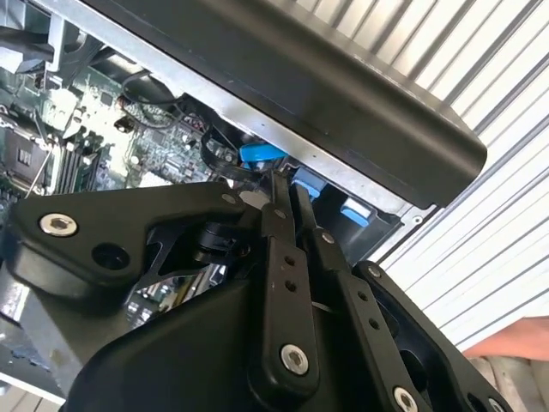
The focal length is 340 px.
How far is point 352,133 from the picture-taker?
15.3 centimetres

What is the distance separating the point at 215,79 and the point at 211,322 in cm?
11.4

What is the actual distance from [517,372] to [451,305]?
44.3 centimetres

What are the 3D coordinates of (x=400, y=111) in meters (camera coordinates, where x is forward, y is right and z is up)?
(0.150, 0.056, 0.041)

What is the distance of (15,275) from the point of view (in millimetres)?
66

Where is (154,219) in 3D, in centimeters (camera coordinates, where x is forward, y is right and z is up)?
(8.6, -3.0, -0.4)

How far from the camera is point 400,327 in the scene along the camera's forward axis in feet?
0.337

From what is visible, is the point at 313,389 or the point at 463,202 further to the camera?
the point at 463,202

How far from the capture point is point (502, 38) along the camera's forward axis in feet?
0.829

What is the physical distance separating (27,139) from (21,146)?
0.052 feet

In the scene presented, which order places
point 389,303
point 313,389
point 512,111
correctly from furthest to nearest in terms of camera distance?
point 512,111 → point 389,303 → point 313,389

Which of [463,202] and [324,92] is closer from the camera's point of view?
[324,92]

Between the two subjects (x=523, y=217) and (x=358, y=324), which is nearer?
(x=358, y=324)

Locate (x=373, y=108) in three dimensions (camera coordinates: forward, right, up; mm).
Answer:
(148, 44, 42)

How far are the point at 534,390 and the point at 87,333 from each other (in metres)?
0.890

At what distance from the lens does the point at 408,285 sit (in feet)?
1.324

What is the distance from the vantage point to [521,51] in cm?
25.5

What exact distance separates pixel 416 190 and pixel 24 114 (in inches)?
15.71

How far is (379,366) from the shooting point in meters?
0.070

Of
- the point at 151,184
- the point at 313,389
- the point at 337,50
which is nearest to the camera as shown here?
the point at 313,389

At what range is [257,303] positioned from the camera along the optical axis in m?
0.079

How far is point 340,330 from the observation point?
0.086 meters

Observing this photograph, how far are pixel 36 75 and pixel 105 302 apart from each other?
360 mm
